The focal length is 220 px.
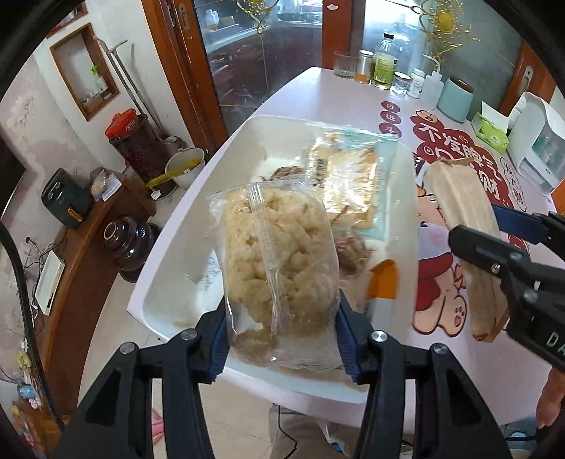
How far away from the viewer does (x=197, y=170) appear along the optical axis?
1.223 metres

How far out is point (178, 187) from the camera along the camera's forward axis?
4.371 ft

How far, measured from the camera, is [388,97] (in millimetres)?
489

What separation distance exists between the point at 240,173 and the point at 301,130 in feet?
0.370

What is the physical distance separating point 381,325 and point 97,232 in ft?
4.203

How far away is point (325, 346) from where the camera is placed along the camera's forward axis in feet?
0.331

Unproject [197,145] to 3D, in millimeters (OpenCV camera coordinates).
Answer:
(-546, -610, 1248)

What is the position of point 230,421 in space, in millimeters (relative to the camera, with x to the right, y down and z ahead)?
(-227, 809, 697)

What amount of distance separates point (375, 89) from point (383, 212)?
0.499 m

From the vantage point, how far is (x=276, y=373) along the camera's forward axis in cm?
17.5

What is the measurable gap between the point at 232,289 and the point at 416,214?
20.5 centimetres

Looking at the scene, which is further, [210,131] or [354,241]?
[210,131]

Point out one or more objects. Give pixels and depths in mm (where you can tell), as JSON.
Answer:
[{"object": "white appliance", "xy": [540, 141]}, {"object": "white tray", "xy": [170, 268], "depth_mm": 210}, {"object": "light-blue packet", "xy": [357, 170], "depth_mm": 258}]

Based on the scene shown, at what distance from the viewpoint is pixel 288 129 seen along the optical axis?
0.302 m

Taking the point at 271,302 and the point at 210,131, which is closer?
the point at 271,302

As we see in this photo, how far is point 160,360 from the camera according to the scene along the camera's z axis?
64mm

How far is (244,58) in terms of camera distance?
692mm

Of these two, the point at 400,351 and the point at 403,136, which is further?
the point at 403,136
